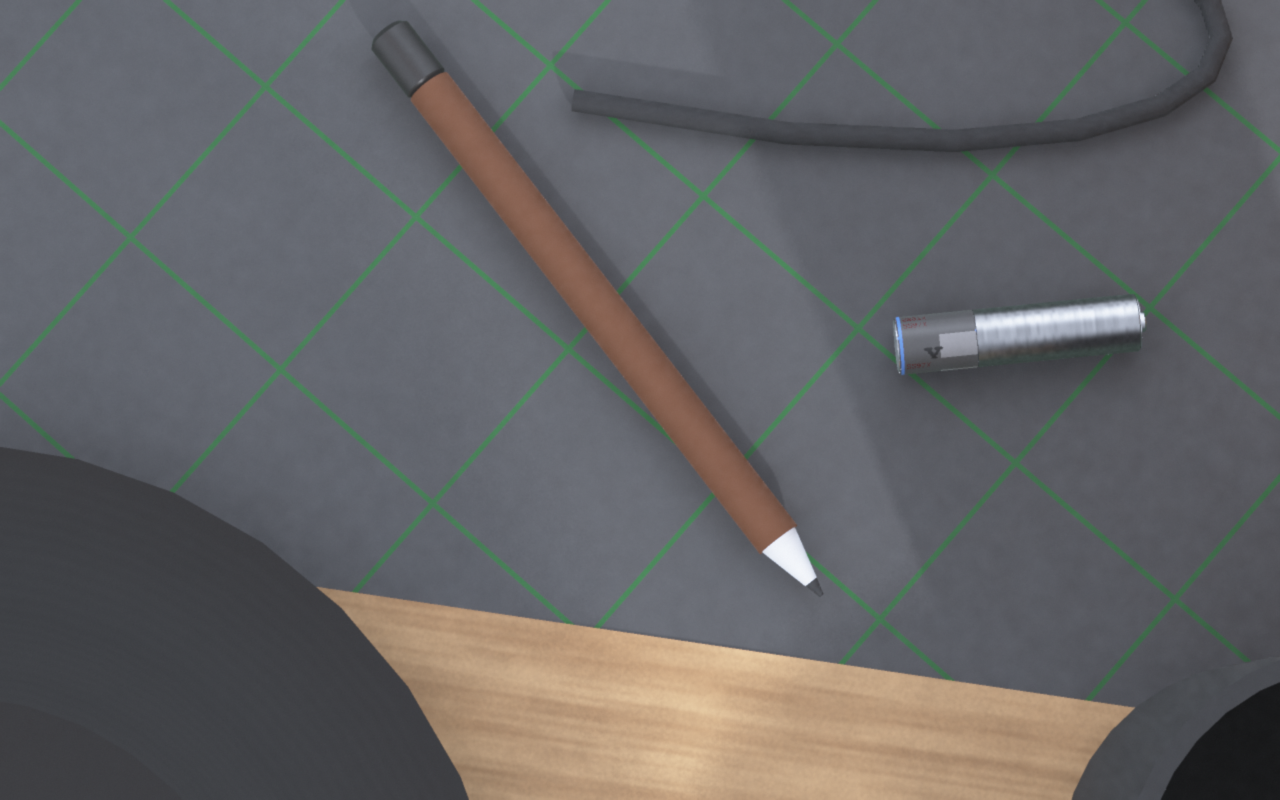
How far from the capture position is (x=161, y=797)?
559 millimetres

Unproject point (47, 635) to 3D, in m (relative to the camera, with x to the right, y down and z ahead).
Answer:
(-0.107, 0.043, 0.558)

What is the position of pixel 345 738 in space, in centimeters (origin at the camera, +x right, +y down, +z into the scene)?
(-5.2, 6.0, 54.9)

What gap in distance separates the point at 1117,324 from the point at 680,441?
8.1cm

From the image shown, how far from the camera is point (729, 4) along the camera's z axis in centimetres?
57.5

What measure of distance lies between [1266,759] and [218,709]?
7.39 inches

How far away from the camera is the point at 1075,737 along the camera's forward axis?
1.827ft

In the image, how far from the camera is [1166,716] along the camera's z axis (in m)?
0.494

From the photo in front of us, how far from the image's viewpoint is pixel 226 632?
55.2cm

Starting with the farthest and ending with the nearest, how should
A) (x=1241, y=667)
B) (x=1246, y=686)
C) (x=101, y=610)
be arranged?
(x=101, y=610)
(x=1241, y=667)
(x=1246, y=686)

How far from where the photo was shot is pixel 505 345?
57.0cm

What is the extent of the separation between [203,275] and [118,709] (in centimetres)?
8.2

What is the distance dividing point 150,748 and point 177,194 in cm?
10.3

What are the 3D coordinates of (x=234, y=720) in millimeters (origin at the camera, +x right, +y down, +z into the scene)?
(-73, 57, 553)

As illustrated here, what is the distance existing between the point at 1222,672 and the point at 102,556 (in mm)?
199

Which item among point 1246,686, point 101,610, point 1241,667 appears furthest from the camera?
point 101,610

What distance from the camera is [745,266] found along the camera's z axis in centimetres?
57.0

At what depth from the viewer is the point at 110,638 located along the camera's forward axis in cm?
55.6

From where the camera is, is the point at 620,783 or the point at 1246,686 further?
the point at 620,783

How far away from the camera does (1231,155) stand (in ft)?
1.864

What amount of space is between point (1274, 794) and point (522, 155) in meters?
0.179
